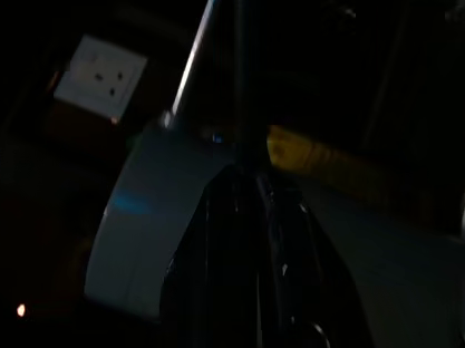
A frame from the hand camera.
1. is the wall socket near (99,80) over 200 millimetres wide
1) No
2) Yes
1
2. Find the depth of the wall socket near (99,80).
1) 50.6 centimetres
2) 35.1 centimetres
1
